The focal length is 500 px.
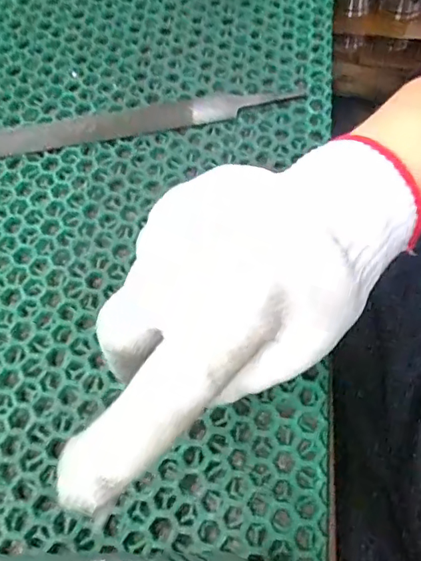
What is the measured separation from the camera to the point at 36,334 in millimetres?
271

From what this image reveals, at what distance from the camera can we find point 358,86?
1.058 m

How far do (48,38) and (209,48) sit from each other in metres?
0.108

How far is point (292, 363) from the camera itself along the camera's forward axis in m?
0.181

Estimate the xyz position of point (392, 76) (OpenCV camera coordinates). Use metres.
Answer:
(0.383, -0.430, 0.993)

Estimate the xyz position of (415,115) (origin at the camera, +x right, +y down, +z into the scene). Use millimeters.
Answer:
(92, -74, 212)

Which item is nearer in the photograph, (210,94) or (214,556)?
(214,556)

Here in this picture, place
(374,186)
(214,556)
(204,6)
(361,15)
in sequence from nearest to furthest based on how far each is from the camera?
(374,186)
(214,556)
(204,6)
(361,15)

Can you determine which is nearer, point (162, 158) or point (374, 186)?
point (374, 186)

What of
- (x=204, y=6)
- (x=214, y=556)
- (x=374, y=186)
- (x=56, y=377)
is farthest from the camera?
(x=204, y=6)

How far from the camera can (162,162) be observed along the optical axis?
11.92 inches

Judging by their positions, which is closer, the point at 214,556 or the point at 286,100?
the point at 214,556

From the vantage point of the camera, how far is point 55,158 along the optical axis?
310 millimetres

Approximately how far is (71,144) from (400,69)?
2.896 ft

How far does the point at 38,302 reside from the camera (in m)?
0.277

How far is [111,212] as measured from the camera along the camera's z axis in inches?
11.57

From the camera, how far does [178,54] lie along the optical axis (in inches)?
13.10

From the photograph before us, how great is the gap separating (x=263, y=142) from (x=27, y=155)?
140mm

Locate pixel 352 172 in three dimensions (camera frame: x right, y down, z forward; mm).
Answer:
(61, -46, 206)

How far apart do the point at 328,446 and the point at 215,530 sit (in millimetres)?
61

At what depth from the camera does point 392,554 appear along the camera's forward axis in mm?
357

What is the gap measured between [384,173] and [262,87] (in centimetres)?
14.6

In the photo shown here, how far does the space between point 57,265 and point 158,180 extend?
0.073 meters
